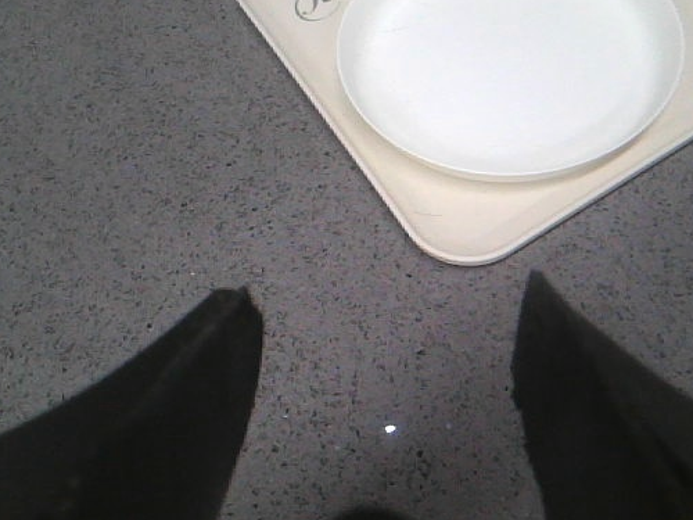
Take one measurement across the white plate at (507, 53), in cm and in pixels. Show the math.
Actual span ≈ 18.1 cm
Edge pixels: (338, 52), (682, 52)
Span in the image = 682 - 338 = 344 px
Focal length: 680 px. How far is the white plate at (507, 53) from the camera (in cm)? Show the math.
Depth = focal length · actual span / span in the image = 680 · 18.1 / 344 = 35.8 cm
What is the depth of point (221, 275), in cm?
33.1
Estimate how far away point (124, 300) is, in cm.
33.0
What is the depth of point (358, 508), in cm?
26.8
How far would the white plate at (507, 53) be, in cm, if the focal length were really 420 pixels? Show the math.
Depth = focal length · actual span / span in the image = 420 · 18.1 / 344 = 22.1 cm
